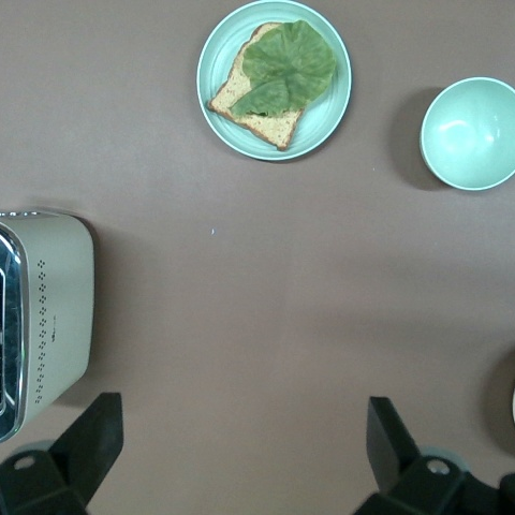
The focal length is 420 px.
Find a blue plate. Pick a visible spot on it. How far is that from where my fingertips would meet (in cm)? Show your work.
Where the fingertips would meet: at (245, 419), depth ≈ 16.4 cm
Blue plate: at (322, 117), depth ≈ 55.2 cm
Forward = object depth - fingertip depth = 55.2 - 16.4 = 38.8 cm
Right of the fingertips ≈ 7.8 cm
Down from the fingertips ≈ -25.5 cm
Straight-line distance = √(forward² + right² + down²) = √(38.8² + 7.8² + (-25.5)²) = 47.1 cm
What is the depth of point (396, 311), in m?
0.594
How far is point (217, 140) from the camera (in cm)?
56.8
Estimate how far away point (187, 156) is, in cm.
57.2
